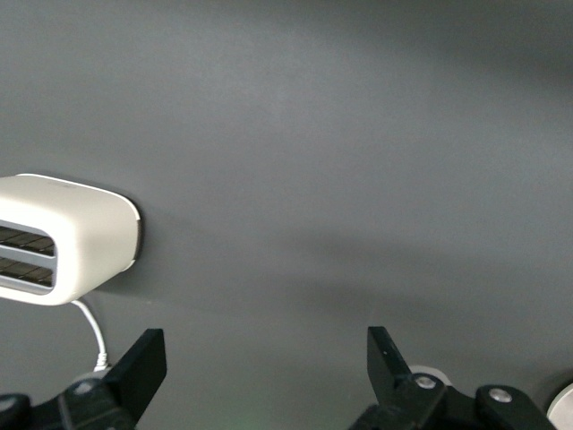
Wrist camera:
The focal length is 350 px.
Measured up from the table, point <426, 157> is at 0.0 centimetres.
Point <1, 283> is 15.8 centimetres above the table.
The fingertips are 39.4 centimetres off the table.
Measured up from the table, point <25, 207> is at 16.1 centimetres.
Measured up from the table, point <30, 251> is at 15.7 centimetres.
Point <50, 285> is 15.0 centimetres above the table.
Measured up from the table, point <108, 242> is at 9.8 centimetres.
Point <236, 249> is 0.0 centimetres above the table.
